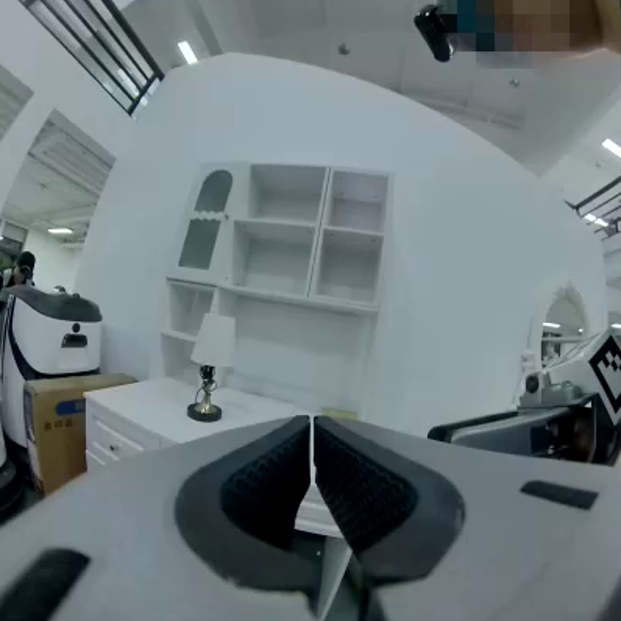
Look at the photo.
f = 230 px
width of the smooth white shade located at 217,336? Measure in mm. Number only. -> 130
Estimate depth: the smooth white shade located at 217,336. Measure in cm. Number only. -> 76.9
